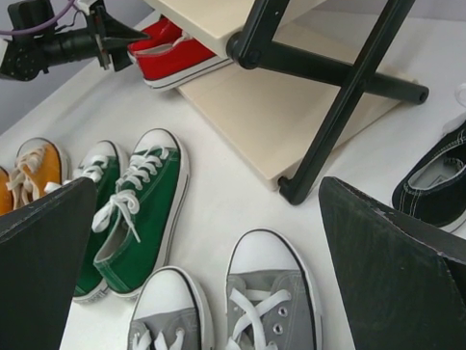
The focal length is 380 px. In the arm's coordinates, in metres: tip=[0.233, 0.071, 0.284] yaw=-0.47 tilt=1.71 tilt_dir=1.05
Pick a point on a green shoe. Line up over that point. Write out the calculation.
Green shoe: pixel (142, 213)
Where the gripper would land: below the picture
Gap right in the picture ≈ -0.157 m
Gap up in the picture ≈ 0.178 m
Picture right, in the arm's axes = (cos(yaw), sin(yaw)) = (cos(-0.47), sin(-0.47)) = (0.892, -0.453)
Picture up, in the arm's axes = (-sin(yaw), cos(yaw)) = (0.453, 0.892)
Move = gap right * picture right + gap up * picture up = -0.157 * (0.892, -0.453) + 0.178 * (0.453, 0.892) = (-0.059, 0.230) m
New position = tip + move = (0.233, 0.071) + (-0.059, 0.230) = (0.174, 0.301) m
Distance to move = sqrt((-0.059)^2 + 0.230^2) = 0.237 m
Lined up before the move (within 0.02 m)? 0.237 >= 0.02, so no
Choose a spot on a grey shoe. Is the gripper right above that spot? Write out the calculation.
Grey shoe: pixel (271, 305)
Where the gripper would land: below the picture
Gap right in the picture ≈ -0.013 m
Gap up in the picture ≈ 0.046 m
Picture right, in the arm's axes = (cos(yaw), sin(yaw)) = (cos(-0.47), sin(-0.47)) = (0.892, -0.453)
Picture up, in the arm's axes = (-sin(yaw), cos(yaw)) = (0.453, 0.892)
Move = gap right * picture right + gap up * picture up = -0.013 * (0.892, -0.453) + 0.046 * (0.453, 0.892) = (0.009, 0.047) m
New position = tip + move = (0.233, 0.071) + (0.009, 0.047) = (0.242, 0.118) m
Distance to move = sqrt(0.009^2 + 0.047^2) = 0.048 m
Lined up (within 0.02 m)? 0.048 >= 0.02, so no
